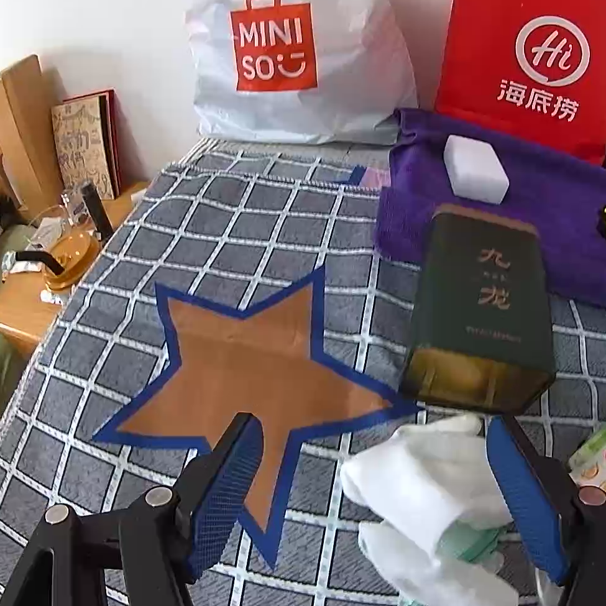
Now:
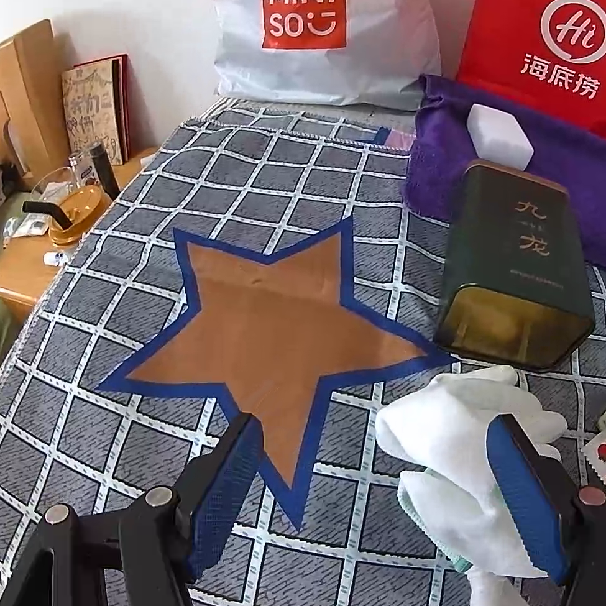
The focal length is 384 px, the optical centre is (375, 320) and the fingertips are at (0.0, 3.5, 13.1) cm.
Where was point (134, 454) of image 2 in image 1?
[126, 499]
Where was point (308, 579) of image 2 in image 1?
out of view
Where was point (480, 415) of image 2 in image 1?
[439, 466]
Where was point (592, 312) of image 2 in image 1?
[553, 360]
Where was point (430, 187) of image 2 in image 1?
[402, 229]
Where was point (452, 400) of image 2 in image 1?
[408, 456]
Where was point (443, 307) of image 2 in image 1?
[406, 361]
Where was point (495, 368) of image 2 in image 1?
[459, 417]
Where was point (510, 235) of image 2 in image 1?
[471, 287]
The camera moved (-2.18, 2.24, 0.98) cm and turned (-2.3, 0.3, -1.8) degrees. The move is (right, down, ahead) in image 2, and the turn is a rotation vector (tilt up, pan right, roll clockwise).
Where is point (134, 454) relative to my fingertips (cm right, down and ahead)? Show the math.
Match in image 1: (126, 499)
Lens distortion: too large to triangulate
Depth by eye ≈ 16.0 cm
Right of the camera ≈ -12.4 cm
Down from the camera ≈ 6.9 cm
From the fingertips = (right, down, depth) − fingertips = (-12.4, 6.9, 16.0) − (0.0, 3.5, 13.1) = (-12.4, 3.4, 2.9) cm
Between the fingers? no
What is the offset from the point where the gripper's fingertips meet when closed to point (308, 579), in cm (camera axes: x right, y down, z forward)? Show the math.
Match in image 1: out of view, so can't triangulate
Depth by eye ≈ 14.5 cm
Right of the camera ≈ -3.1 cm
Down from the camera ≈ 11.9 cm
From the fingertips = (right, down, depth) − fingertips = (-3.1, 11.9, 14.5) − (0.0, 3.5, 13.1) = (-3.1, 8.4, 1.4) cm
Between the fingers? no
